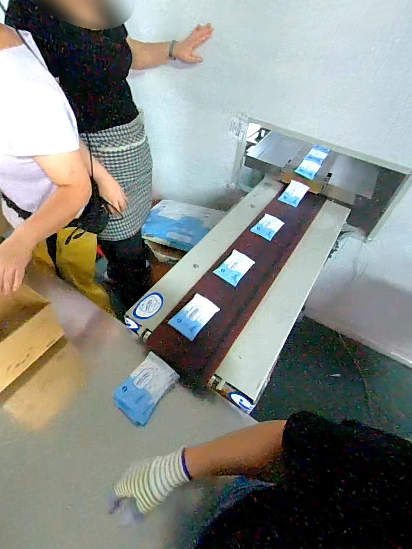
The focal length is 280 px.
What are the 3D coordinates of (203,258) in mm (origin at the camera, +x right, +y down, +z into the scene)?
(-8, -59, 1037)

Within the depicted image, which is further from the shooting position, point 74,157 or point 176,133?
point 176,133

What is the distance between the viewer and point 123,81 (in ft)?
3.691

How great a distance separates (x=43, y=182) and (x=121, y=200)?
369 millimetres

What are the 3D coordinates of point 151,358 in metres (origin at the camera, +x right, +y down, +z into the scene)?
(-0.153, 0.237, 0.783)

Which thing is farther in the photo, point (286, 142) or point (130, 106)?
point (286, 142)

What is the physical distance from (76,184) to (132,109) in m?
0.617

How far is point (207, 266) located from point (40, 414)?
686 mm

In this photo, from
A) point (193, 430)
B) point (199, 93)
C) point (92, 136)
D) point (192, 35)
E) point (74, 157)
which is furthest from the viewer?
point (199, 93)

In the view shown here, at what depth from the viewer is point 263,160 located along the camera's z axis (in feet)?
5.953

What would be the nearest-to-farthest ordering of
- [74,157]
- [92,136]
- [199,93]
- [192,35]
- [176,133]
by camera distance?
[74,157]
[92,136]
[192,35]
[199,93]
[176,133]

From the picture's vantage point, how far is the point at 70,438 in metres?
0.803

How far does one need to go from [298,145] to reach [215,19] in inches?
30.21

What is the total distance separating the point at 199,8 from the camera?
128.6 cm

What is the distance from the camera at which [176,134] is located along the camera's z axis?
170.8 cm

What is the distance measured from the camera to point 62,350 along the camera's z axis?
35.15 inches

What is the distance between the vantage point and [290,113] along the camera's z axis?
1599mm

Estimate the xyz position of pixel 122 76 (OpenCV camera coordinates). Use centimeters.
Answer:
(-33.6, -80.0, 112.8)

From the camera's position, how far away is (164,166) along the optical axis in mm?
1831

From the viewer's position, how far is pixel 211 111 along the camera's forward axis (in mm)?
1581

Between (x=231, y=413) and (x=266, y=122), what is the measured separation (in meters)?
1.718

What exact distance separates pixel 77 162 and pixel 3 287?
0.371m
